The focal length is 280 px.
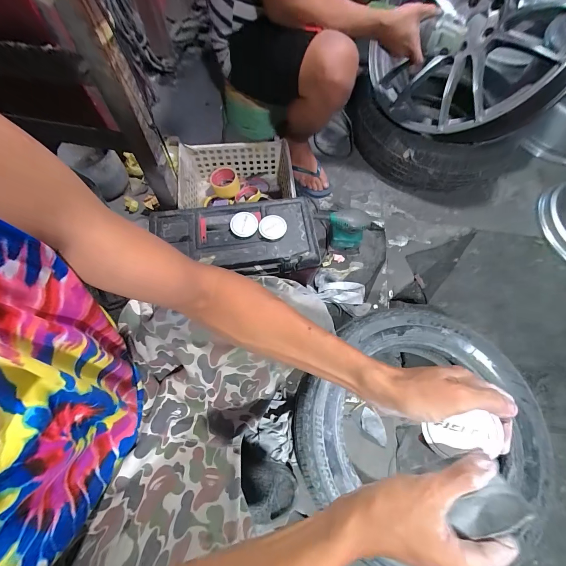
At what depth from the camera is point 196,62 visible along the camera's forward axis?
1.17 meters

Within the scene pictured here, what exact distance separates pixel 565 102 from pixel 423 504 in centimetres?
142.3

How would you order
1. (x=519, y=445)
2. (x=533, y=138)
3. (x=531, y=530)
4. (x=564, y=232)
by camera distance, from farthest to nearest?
1. (x=533, y=138)
2. (x=564, y=232)
3. (x=519, y=445)
4. (x=531, y=530)

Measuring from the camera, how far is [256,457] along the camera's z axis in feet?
2.21

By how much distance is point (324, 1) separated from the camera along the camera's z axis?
0.57 meters

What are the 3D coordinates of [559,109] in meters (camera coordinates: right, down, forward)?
(0.981, -0.617, 1.007)

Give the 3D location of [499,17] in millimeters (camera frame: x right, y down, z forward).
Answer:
(552, -679, 724)

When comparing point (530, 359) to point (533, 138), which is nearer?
point (530, 359)

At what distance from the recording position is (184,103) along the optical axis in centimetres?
128.3

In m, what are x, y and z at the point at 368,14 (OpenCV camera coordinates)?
(0.187, -0.588, 0.622)

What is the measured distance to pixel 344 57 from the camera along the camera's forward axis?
57.4 cm

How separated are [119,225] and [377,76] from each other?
3.169ft

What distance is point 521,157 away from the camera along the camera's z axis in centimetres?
118.7

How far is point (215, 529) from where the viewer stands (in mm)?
350

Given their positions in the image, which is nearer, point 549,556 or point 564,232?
point 549,556

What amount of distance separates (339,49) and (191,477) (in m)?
0.81

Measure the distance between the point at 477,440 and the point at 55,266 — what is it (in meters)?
0.39

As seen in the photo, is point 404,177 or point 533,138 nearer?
point 404,177

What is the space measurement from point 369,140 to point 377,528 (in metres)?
1.07

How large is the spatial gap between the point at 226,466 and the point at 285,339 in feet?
0.90

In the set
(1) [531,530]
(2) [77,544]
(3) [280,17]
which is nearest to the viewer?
(2) [77,544]

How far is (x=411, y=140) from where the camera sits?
0.89 m

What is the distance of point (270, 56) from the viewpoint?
71.4 cm
